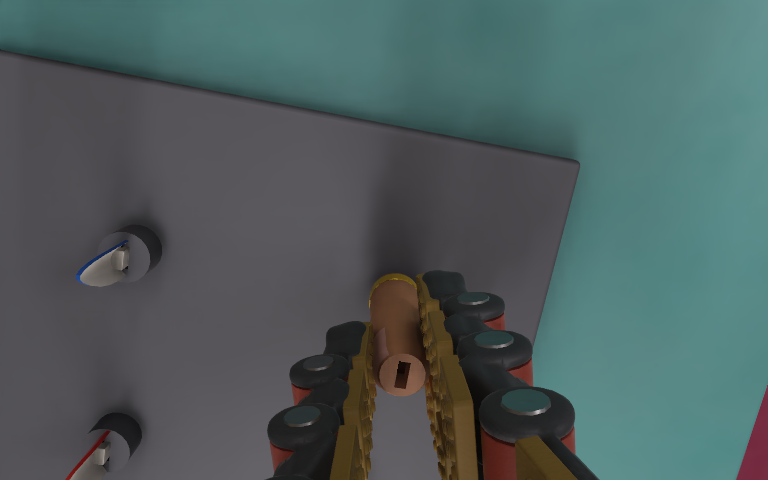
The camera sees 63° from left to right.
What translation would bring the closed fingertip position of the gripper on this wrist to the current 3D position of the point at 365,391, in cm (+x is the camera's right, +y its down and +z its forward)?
(-0.8, -0.1, -2.3)

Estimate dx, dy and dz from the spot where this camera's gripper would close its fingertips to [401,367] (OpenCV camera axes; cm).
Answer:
(0.1, -0.1, 0.7)

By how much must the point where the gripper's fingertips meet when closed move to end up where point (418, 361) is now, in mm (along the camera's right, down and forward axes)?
(5, -4, -3)

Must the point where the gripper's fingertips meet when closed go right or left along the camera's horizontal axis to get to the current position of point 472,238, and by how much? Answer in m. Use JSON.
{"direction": "right", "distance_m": 0.028}

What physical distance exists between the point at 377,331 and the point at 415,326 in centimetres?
1.1

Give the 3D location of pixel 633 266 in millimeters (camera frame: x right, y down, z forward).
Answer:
(94, 10, 235)

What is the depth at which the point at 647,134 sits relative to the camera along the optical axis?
22.3 cm

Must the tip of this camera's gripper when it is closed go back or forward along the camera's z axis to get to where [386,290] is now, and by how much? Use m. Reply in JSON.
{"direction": "forward", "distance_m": 0.042}

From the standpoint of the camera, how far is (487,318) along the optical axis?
143 millimetres

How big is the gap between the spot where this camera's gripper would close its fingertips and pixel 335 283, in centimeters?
6.9

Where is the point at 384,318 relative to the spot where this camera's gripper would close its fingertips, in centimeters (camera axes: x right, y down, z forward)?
(-0.4, -1.3, 2.0)

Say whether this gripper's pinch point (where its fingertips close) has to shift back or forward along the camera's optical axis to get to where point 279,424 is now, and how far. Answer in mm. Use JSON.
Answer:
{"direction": "back", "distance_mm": 39}

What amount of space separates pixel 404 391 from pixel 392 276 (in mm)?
61

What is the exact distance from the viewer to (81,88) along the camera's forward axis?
211 mm

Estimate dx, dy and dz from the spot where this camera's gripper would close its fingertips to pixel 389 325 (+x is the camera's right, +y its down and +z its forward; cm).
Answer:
(-0.3, -1.2, 1.2)

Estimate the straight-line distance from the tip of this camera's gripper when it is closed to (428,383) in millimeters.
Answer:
10

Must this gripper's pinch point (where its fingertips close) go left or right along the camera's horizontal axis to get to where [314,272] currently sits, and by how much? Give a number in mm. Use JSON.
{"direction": "left", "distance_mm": 30}

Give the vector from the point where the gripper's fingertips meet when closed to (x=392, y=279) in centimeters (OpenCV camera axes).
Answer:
(-0.1, -2.2, 5.1)

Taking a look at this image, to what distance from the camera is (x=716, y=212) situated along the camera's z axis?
23.0 centimetres
